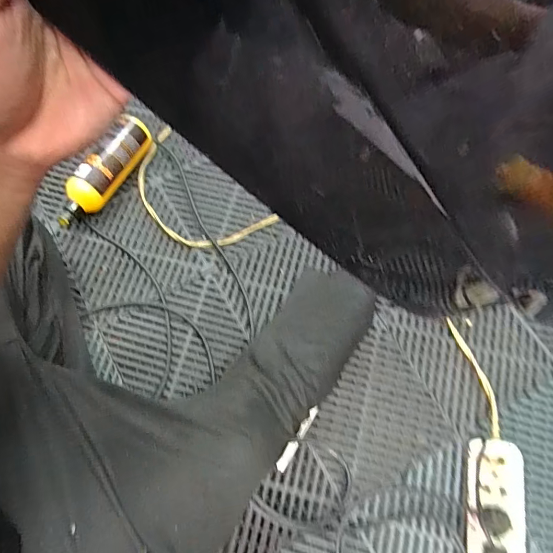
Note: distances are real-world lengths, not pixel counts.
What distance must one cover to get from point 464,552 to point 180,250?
0.582m

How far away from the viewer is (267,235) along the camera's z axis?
69.3 cm

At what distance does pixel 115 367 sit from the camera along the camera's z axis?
22.43 inches

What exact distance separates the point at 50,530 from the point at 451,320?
0.616 meters

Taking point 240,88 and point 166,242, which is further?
point 166,242

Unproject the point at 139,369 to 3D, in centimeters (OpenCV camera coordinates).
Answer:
(-21.1, 14.1, 57.7)

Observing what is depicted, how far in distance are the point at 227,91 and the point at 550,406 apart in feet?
2.232

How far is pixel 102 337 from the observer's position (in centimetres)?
58.4

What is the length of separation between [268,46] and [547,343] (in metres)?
0.697

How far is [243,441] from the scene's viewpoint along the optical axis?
1.169 ft

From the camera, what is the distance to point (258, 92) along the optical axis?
0.673 feet

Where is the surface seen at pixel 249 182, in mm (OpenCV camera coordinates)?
(-20, -58, 261)

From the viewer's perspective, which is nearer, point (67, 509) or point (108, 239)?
point (67, 509)

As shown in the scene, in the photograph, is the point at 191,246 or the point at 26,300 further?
the point at 191,246

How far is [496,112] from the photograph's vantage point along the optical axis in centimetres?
18.9

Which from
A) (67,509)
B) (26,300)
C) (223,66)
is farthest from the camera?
(26,300)

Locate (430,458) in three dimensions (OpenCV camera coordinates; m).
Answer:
(0.212, 0.261, 0.600)

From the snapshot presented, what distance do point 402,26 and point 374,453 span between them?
0.550m

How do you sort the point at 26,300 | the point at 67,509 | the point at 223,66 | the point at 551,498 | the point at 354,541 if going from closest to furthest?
the point at 223,66
the point at 67,509
the point at 26,300
the point at 354,541
the point at 551,498

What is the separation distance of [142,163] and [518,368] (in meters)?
0.687

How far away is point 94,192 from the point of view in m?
0.621

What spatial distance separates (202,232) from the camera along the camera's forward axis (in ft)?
2.207

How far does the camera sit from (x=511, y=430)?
0.634m
